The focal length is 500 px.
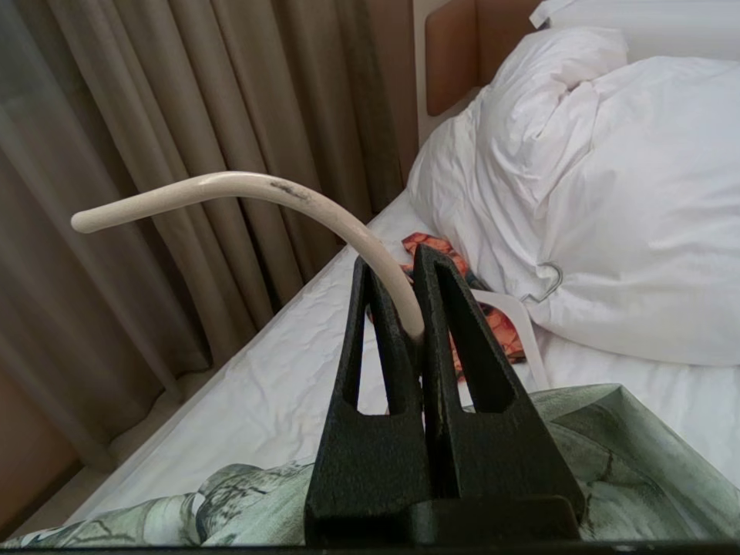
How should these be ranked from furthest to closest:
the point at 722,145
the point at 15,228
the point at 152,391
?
the point at 152,391 > the point at 15,228 > the point at 722,145

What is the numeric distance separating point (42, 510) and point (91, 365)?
494 millimetres

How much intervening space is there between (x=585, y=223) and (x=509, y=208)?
0.541 feet

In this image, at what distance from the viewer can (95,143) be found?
56.53 inches

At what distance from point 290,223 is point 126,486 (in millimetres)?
1107

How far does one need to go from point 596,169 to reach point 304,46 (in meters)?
1.188

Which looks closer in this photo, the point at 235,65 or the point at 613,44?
the point at 613,44

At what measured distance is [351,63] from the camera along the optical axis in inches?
74.39

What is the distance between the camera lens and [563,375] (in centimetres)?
88.4

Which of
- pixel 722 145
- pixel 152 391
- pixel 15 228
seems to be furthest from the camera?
pixel 152 391

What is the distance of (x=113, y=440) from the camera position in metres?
1.710

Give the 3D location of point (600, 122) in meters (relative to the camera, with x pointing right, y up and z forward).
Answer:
(0.421, 0.284, 0.915)

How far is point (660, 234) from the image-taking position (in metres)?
0.813

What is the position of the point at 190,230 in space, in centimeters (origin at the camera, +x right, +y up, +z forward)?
(-54.8, 14.2, 151.2)

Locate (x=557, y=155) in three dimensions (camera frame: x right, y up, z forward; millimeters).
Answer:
(343, 225, 918)

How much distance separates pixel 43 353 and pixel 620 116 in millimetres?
1619

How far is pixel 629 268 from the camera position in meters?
0.838

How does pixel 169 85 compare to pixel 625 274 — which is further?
pixel 169 85

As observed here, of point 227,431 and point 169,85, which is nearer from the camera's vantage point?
point 227,431

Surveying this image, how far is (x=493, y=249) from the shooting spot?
1044 millimetres

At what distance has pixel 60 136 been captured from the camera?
1.362 metres

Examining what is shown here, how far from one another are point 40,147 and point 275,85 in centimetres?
71.1

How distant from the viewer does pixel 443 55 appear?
153.9 centimetres
